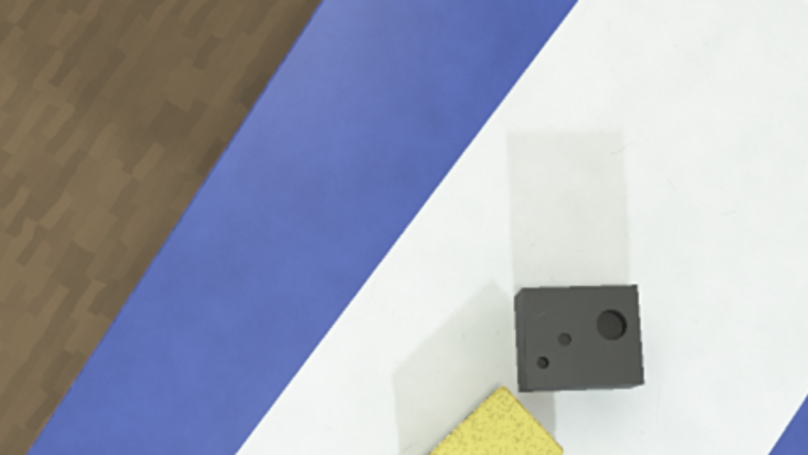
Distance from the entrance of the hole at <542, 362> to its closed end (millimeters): 14
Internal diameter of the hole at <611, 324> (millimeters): 20
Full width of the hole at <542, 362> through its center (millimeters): 8
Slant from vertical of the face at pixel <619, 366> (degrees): 90
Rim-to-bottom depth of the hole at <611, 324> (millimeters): 18
